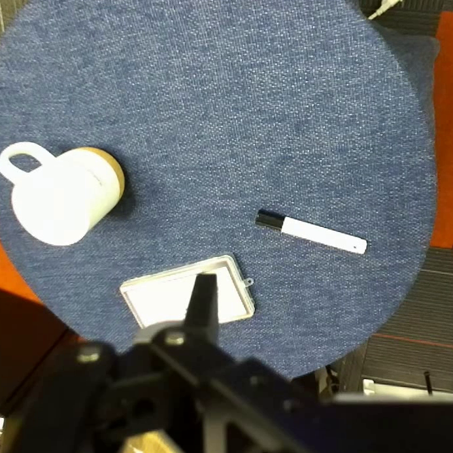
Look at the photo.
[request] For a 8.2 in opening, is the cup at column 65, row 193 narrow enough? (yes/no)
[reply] Yes
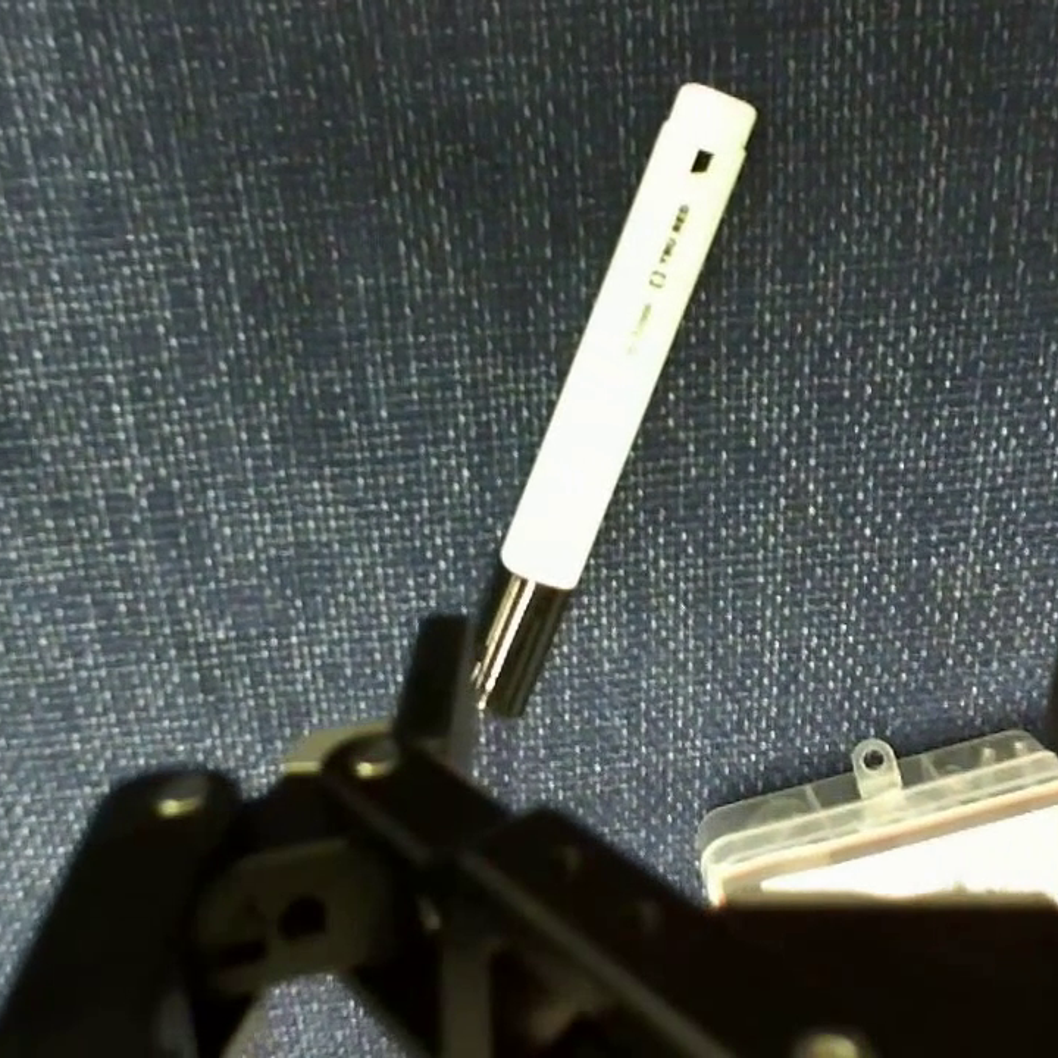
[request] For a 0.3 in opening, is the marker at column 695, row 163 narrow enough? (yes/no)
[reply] No
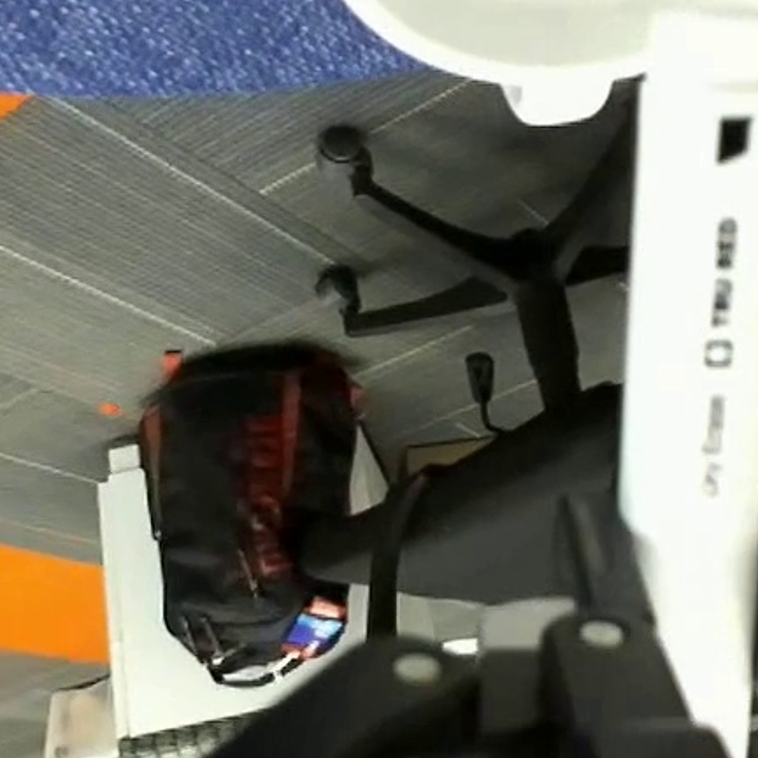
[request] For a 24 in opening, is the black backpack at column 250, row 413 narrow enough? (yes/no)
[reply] Yes
